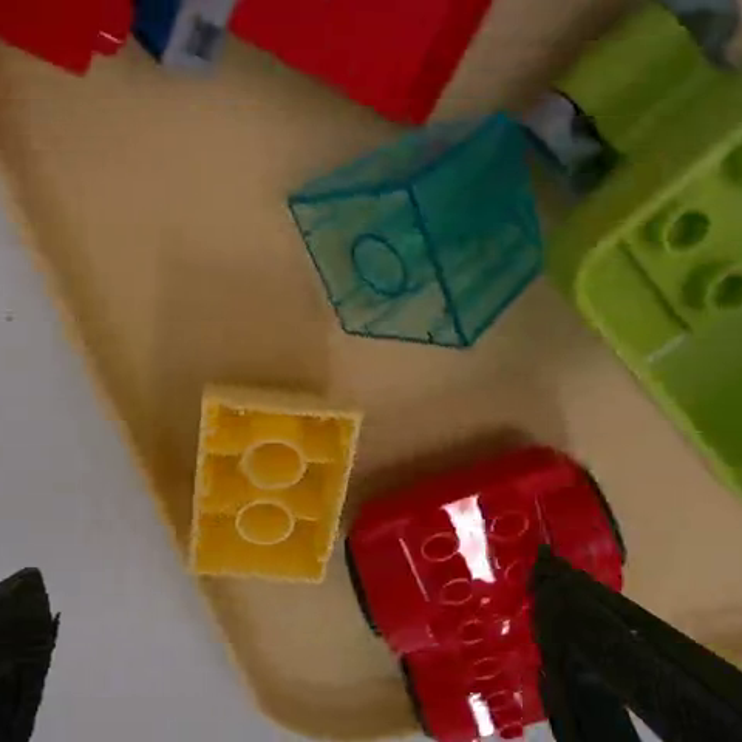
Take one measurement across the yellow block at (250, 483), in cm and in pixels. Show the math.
True size ≈ 3.2 cm
Opposite edges: (197, 479), (345, 491)
Size in the image = √((345 − 197)² + (491 − 479)²) = 148 px
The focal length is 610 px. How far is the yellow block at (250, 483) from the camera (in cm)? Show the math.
Distance = focal length × true size / size in the image = 610 × 3.2 / 148 = 13.2 cm
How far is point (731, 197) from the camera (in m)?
0.10
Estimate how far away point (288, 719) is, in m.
0.20
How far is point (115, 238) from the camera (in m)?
0.13
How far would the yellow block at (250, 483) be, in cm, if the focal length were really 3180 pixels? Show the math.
Distance = focal length × true size / size in the image = 3180 × 3.2 / 148 = 68.8 cm
